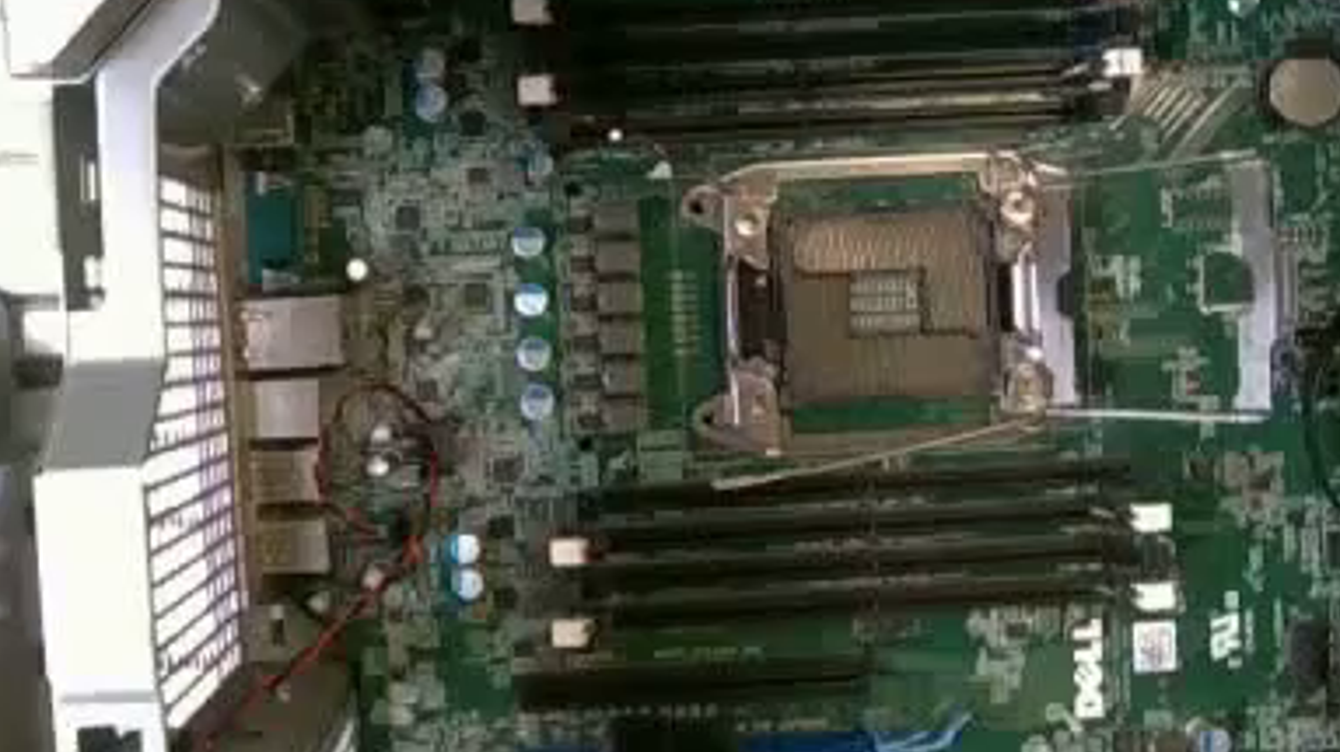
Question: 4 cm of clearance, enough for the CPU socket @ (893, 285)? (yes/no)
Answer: No

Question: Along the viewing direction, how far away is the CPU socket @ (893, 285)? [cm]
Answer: The CPU socket @ (893, 285) sits about 35.9 cm away.

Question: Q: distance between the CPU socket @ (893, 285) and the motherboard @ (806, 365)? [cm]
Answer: Just about 3.1 cm.

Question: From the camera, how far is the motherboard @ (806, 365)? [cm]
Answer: 35.9 cm or so.

